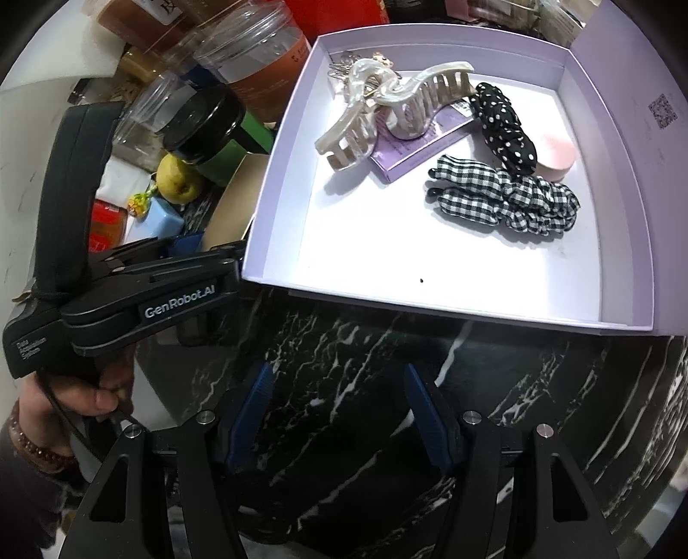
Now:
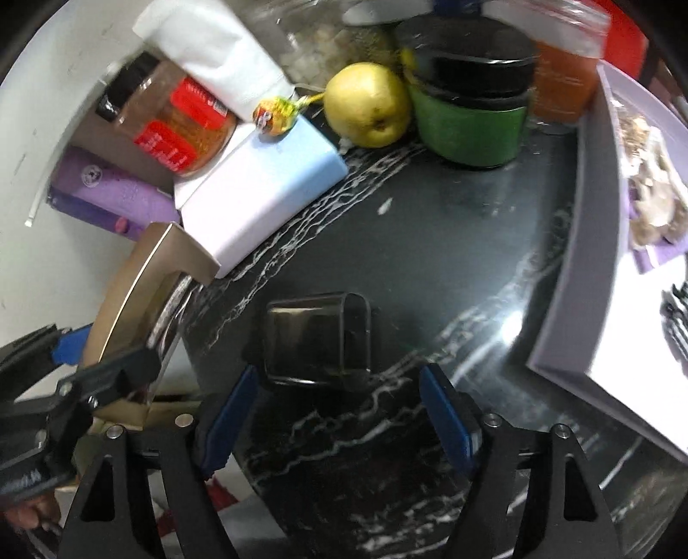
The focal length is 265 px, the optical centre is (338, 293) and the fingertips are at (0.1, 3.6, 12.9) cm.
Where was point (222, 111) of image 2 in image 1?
[115, 209]
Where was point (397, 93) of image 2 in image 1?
[183, 167]
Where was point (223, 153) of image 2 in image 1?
[125, 235]
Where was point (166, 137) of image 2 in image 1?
[90, 237]
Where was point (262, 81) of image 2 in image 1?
[128, 184]
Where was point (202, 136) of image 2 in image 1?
[109, 229]
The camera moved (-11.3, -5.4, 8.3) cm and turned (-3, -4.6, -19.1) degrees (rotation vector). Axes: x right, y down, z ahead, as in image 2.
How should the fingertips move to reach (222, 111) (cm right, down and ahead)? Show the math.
In image 1: (115, 209)
Lens distortion: too large to triangulate
Estimated depth ≈ 15.0 cm
Right of the camera ≈ -8.7 cm
Down from the camera ≈ -13.7 cm
Offset = (right, down, depth) − fingertips = (-8.7, -13.7, 15.0) − (0.1, 3.6, 12.9) = (-8.8, -17.3, 2.1) cm
Between the fingers? no
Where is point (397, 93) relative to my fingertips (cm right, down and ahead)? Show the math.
In image 1: (183, 167)
Lens distortion: too large to triangulate
Estimated depth ≈ 11.5 cm
Right of the camera ≈ 3.3 cm
Down from the camera ≈ -11.2 cm
Offset = (right, down, depth) − fingertips = (3.3, -11.2, 11.5) − (0.1, 3.6, 12.9) = (3.2, -14.8, -1.4) cm
Between the fingers? no
